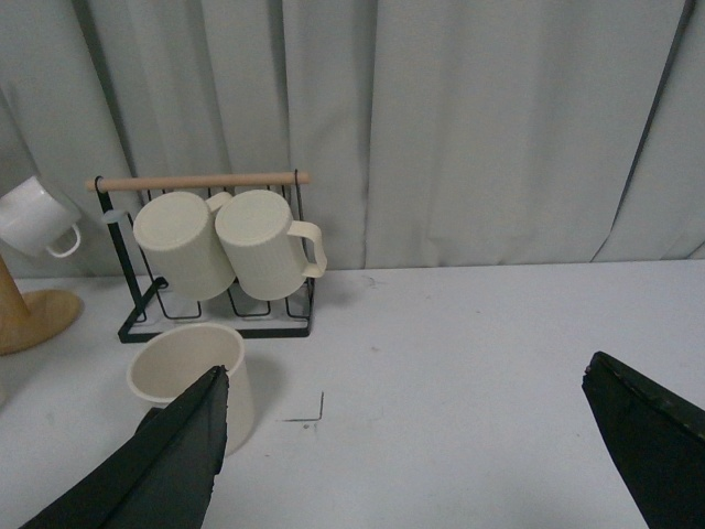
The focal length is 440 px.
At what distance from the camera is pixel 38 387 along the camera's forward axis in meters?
0.458

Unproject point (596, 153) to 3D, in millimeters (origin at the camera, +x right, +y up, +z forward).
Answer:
(298, 142, 532)

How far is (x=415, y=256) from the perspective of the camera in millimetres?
641

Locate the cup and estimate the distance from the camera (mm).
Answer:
(186, 368), 414 mm

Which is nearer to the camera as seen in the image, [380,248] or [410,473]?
[410,473]

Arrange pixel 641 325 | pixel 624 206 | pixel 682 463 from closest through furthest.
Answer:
pixel 682 463
pixel 641 325
pixel 624 206

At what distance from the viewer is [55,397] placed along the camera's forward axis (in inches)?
17.52

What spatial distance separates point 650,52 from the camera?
1.519 ft

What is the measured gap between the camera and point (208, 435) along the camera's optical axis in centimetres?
9.2

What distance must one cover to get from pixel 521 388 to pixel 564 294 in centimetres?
20.3

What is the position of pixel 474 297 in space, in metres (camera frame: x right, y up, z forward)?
(0.162, -0.036, 0.587)

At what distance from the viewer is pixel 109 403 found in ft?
1.429

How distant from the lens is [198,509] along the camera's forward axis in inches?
3.49

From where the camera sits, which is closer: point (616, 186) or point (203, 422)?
point (203, 422)

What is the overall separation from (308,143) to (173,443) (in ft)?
1.529

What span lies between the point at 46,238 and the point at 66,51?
0.675 ft

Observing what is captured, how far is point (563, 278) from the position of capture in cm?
62.4

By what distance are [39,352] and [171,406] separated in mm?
536
